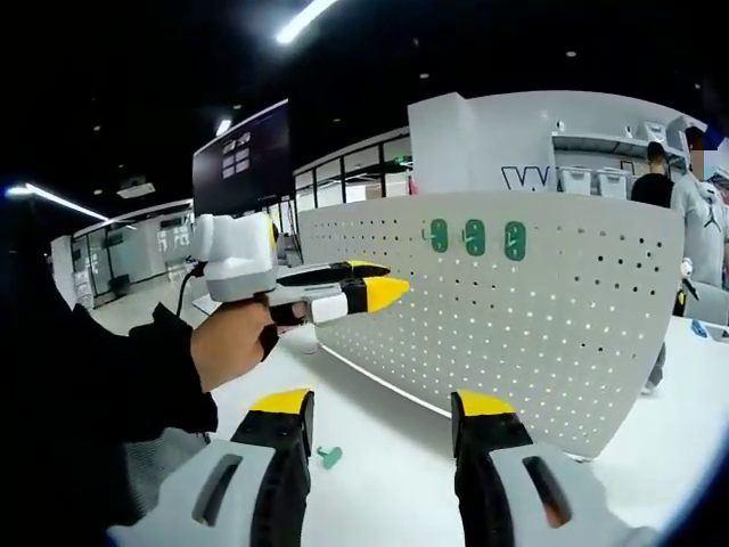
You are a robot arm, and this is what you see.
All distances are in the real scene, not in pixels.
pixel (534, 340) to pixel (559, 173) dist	201 centimetres
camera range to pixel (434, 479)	25 centimetres
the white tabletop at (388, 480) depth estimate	26 centimetres
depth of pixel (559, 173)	144 centimetres
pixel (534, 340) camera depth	25 centimetres
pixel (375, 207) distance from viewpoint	38 centimetres
